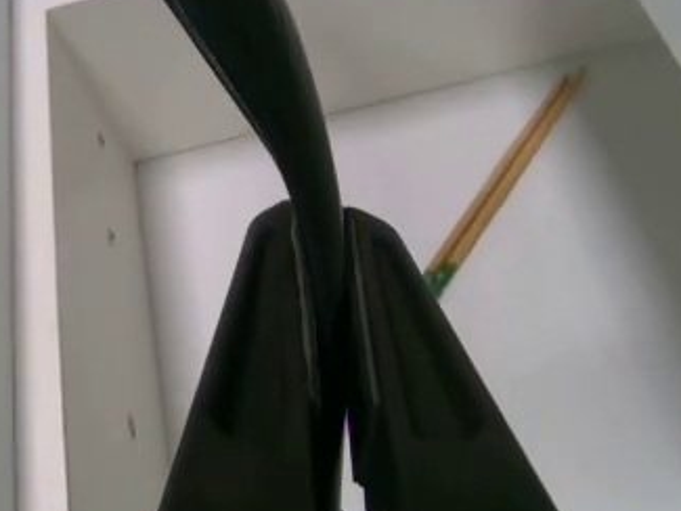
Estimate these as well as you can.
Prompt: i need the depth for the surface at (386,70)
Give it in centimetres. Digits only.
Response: 42.1

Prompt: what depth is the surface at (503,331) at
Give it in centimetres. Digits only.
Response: 37.8

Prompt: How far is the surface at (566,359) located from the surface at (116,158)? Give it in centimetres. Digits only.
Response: 26.9

